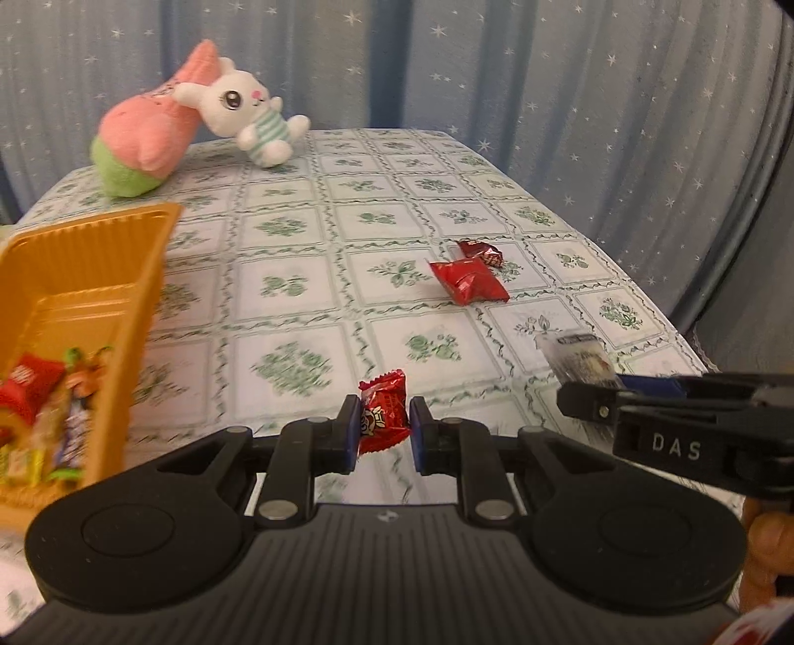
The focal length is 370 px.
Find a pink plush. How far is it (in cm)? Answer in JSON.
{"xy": [144, 135], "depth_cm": 33.0}
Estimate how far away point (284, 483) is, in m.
0.068
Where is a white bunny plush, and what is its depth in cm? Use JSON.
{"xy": [235, 106], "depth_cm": 39.1}
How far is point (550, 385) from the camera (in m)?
0.245
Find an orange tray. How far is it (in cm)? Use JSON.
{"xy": [78, 283], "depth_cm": 26.0}
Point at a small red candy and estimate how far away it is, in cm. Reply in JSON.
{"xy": [467, 281], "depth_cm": 27.9}
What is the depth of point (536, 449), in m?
0.082
